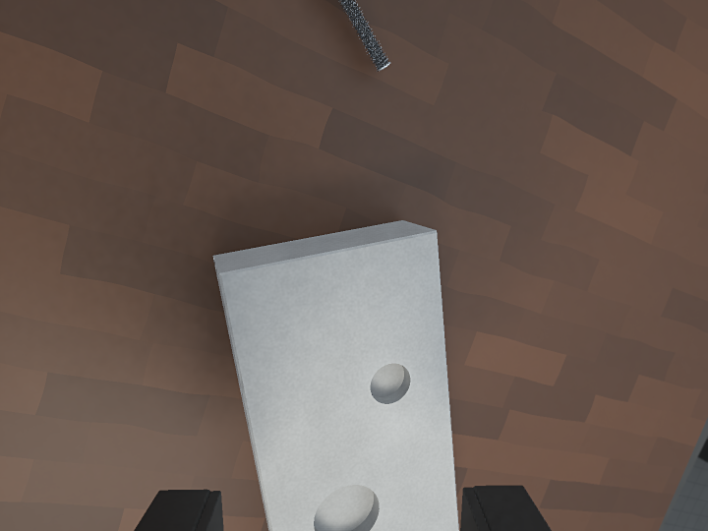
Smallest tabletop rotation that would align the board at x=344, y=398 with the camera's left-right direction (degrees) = 83
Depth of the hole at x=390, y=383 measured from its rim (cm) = 0.4
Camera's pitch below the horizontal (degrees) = 67
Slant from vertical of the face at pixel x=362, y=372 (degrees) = 90
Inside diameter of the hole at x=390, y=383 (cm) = 1.1
